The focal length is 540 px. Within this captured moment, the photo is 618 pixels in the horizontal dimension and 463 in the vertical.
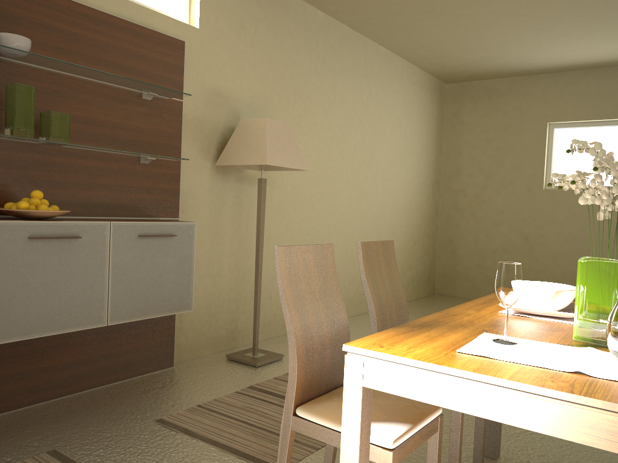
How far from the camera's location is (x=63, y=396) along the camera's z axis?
10.1 feet

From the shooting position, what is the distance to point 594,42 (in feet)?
18.1

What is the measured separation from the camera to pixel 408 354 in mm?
1381

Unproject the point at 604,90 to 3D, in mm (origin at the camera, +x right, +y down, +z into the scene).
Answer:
(3535, -1693, 6404)

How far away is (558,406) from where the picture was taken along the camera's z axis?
114 cm

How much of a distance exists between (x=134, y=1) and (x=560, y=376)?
11.0ft

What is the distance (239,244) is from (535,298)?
2700mm

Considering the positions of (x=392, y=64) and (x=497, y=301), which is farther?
(x=392, y=64)

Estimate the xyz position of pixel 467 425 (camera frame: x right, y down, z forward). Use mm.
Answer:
(870, 1069, 2941)

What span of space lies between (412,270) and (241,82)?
3.78 m

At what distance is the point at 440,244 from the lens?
7.61 meters

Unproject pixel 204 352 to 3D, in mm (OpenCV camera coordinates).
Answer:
(-786, 918, 4038)

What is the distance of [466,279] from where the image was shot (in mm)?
7397

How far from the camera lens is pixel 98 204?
3.19 m

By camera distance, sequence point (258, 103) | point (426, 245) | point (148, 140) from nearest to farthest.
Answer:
1. point (148, 140)
2. point (258, 103)
3. point (426, 245)

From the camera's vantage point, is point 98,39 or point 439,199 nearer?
point 98,39

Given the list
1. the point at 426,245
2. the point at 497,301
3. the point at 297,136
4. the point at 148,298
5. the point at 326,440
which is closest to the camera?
the point at 326,440

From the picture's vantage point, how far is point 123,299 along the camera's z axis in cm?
298

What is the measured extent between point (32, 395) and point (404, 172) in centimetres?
485

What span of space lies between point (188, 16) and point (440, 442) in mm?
3285

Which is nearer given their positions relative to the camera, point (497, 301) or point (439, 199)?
point (497, 301)

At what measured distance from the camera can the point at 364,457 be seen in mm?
1457

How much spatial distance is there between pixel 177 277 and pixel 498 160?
524cm
